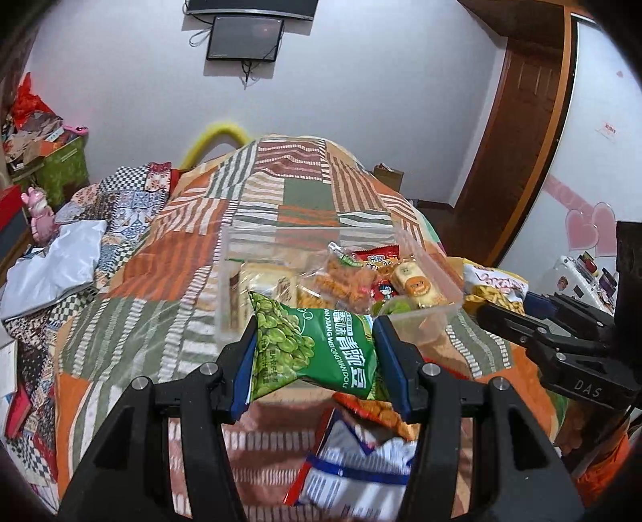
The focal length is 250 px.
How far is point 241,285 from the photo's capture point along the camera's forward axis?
0.198m

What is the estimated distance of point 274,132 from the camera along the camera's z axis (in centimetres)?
138.4

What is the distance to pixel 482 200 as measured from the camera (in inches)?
71.76

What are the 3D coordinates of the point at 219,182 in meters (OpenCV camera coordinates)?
(-0.232, -0.174, 0.507)

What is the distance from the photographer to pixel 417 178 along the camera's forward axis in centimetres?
195.1

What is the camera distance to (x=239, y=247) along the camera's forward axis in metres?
0.368

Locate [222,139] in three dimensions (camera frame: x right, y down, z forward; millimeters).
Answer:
(-601, -723, 1276)

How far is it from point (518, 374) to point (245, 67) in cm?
165.0

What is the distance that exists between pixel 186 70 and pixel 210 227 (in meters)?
1.290

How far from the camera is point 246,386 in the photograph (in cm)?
7.8

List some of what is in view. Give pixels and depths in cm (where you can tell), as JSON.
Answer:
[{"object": "clear plastic box", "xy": [421, 261]}, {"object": "orange-red packet", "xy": [381, 410], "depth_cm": 17.2}, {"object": "green pea packet", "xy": [317, 349], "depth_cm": 10.4}, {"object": "round cake", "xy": [417, 287], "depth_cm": 27.2}, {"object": "red packet", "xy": [377, 257], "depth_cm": 34.1}, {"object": "orange crispy pack", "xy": [345, 277], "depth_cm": 27.0}]

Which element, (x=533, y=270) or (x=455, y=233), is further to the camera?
(x=455, y=233)

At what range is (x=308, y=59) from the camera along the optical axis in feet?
3.654

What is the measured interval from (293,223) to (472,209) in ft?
7.016

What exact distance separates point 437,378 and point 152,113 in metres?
1.670

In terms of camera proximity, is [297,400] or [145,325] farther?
[145,325]

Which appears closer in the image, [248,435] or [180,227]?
[248,435]

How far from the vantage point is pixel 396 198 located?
1.978 ft
